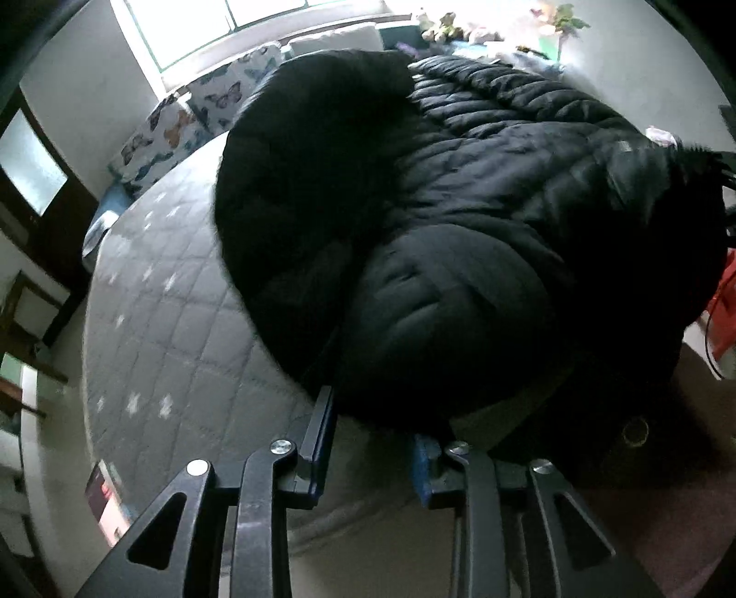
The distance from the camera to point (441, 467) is 7 cm.
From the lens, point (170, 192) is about 42 cm away.
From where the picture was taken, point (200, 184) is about 40 cm away.
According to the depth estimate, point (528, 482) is 6 cm from the camera.
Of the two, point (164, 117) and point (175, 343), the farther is point (164, 117).
